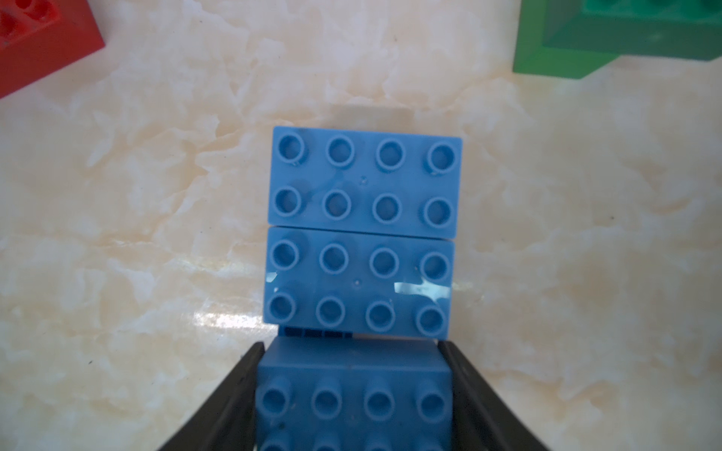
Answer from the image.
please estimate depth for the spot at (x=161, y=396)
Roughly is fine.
around 13 cm
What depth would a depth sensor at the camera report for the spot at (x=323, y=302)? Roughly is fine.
around 8 cm
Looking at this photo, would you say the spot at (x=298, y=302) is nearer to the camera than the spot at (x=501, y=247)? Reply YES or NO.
YES
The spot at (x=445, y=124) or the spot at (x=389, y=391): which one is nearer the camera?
the spot at (x=389, y=391)
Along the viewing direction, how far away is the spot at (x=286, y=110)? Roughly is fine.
around 12 cm
